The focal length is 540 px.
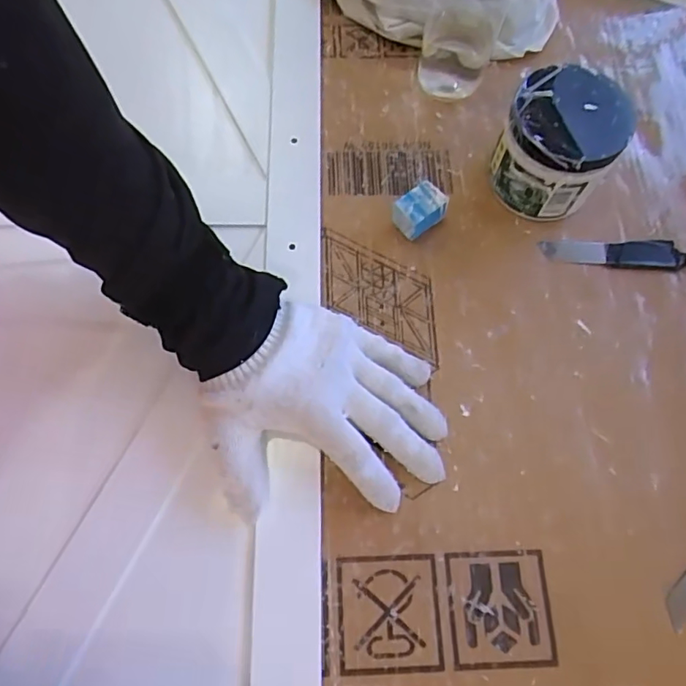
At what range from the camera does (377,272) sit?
40.6 cm

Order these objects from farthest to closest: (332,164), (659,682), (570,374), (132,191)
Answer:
1. (332,164)
2. (570,374)
3. (659,682)
4. (132,191)

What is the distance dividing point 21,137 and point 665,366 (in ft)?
1.335

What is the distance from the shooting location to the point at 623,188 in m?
0.419

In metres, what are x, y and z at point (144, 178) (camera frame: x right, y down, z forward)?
(-0.097, -0.081, 0.265)

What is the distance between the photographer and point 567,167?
357 millimetres

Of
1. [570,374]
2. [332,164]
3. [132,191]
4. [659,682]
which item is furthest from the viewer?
[332,164]

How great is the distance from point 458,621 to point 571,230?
0.289 meters

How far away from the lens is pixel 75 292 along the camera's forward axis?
1.261 feet

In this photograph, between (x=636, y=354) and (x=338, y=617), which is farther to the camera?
(x=636, y=354)

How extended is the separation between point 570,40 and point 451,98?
13.3 cm

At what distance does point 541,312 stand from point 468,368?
0.233 ft

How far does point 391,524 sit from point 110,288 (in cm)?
22.0

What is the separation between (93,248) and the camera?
0.263 metres

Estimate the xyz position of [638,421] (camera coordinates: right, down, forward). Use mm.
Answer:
(201, 54, 369)

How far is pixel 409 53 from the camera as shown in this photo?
467mm

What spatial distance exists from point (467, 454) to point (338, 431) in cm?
9.5

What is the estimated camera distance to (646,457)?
0.359 meters

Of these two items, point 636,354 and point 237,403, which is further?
point 636,354

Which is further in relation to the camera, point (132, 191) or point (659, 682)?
point (659, 682)

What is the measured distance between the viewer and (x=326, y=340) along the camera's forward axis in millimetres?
337

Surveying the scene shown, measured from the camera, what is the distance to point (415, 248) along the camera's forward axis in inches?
16.23

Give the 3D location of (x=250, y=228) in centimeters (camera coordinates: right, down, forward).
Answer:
(-7.0, -8.7, 41.0)
